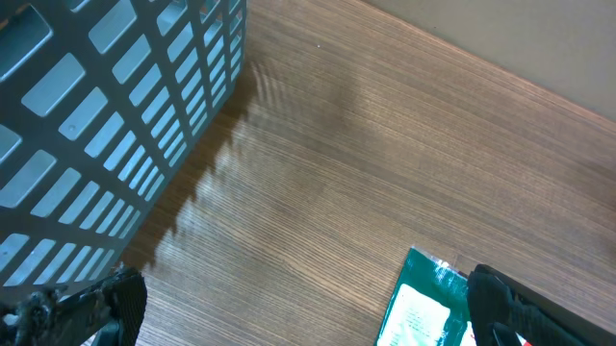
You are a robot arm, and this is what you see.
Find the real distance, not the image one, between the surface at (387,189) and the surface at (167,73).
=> 25.3 cm
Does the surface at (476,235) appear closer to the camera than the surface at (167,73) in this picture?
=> nope
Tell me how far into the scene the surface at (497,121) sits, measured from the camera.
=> 41.0 cm
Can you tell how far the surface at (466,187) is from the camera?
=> 37.0 cm
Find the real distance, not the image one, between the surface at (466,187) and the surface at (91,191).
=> 36.6 cm
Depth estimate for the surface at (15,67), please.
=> 10.7 cm
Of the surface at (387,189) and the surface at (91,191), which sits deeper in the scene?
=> the surface at (387,189)
